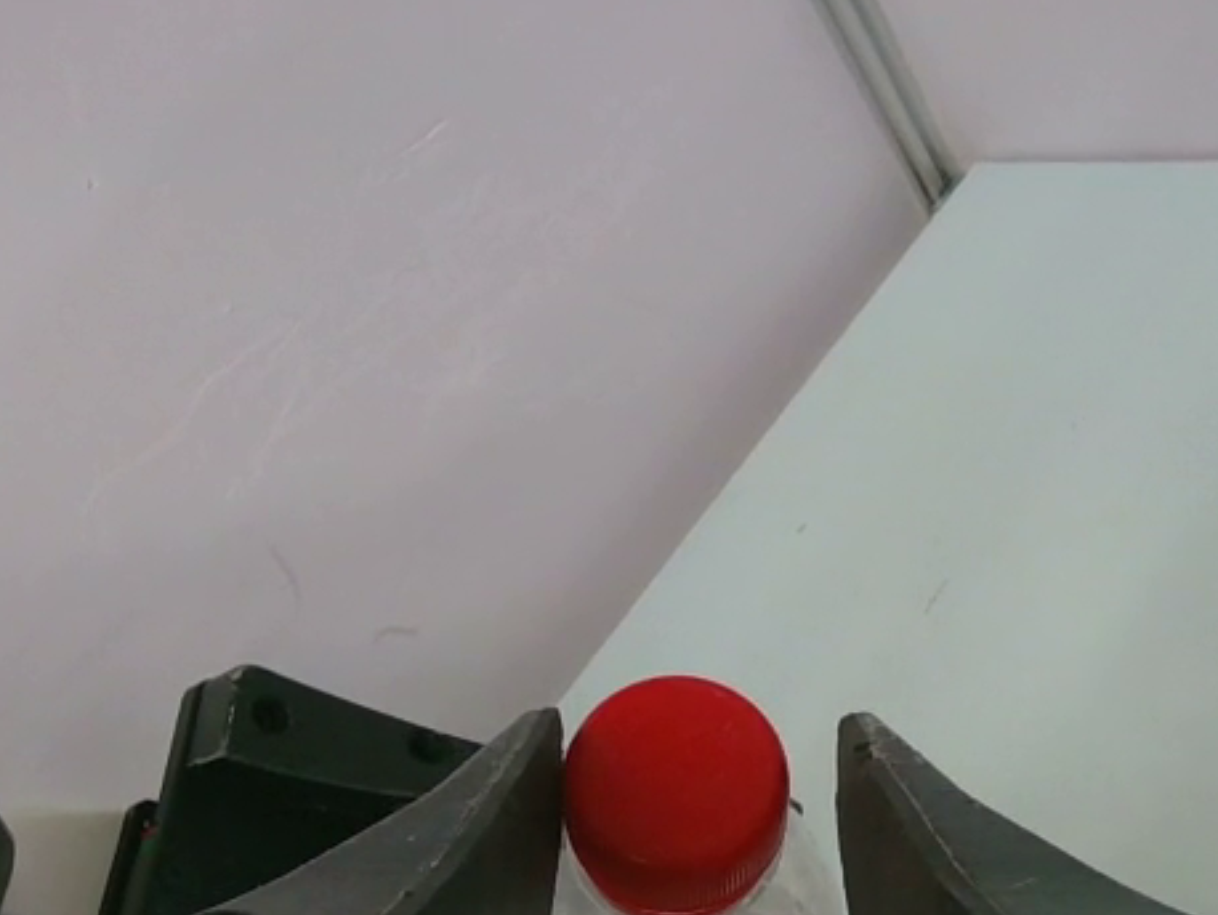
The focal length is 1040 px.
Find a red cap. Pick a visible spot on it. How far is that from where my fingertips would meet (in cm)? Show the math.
Where the fingertips would meet: at (697, 735), depth ~ 14.9 cm
Red cap: at (679, 764), depth ~ 13.7 cm
Forward = object depth - fingertip depth = 13.7 - 14.9 = -1.2 cm
Right of the fingertips ~ -0.2 cm
Down from the fingertips ~ 0.2 cm
Distance = sqrt(forward**2 + right**2 + down**2) = sqrt((-1.2)**2 + (-0.2)**2 + 0.2**2) = 1.2 cm
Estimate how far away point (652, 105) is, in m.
0.76
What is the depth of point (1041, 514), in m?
0.65
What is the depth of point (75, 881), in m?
0.19
